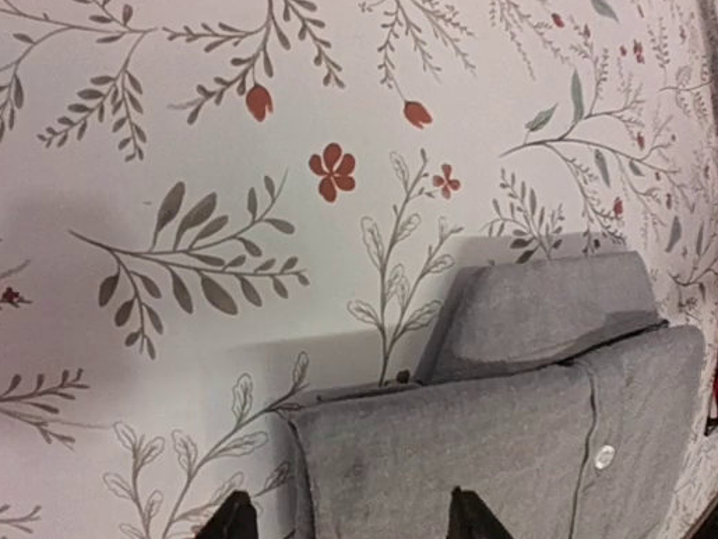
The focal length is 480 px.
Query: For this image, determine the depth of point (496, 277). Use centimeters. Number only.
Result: 16.5
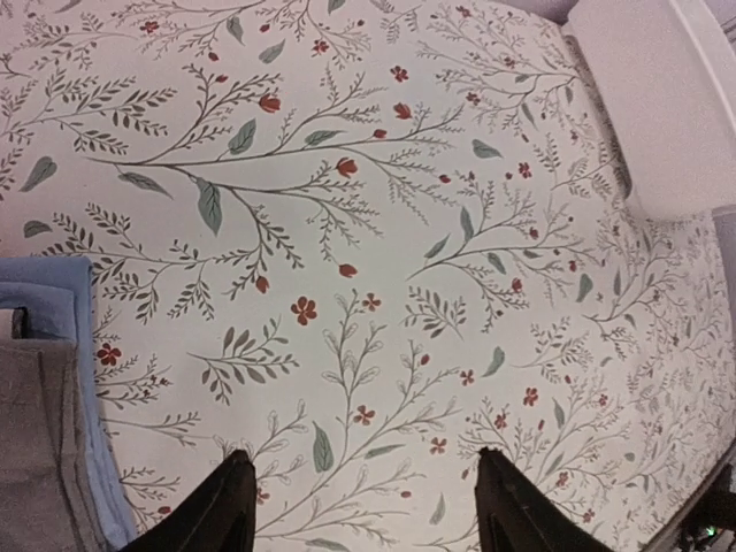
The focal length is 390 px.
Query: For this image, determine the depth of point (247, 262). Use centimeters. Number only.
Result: 23.8
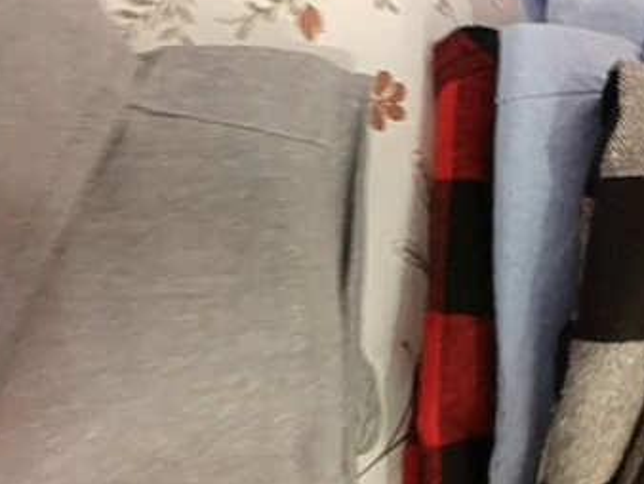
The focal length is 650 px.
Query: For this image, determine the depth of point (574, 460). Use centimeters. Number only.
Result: 14.4
